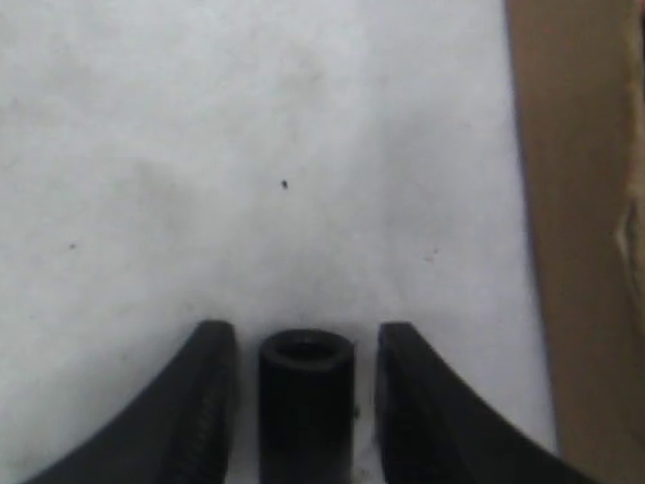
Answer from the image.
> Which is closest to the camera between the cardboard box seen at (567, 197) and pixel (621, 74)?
pixel (621, 74)
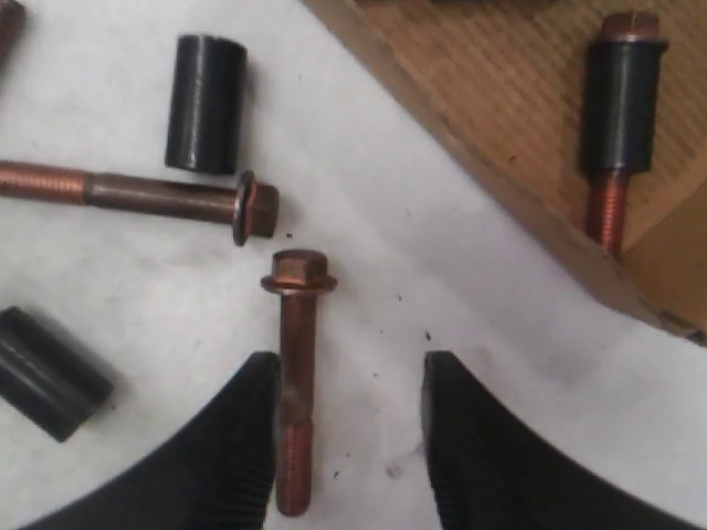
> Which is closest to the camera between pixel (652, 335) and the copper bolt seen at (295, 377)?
the copper bolt seen at (295, 377)
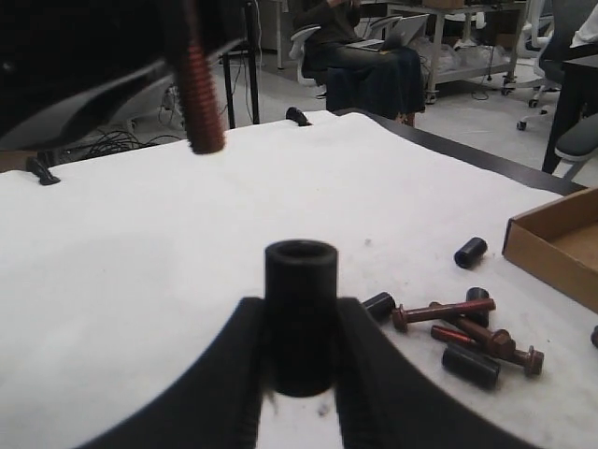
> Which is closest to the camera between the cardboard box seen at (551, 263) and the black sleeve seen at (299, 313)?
the black sleeve
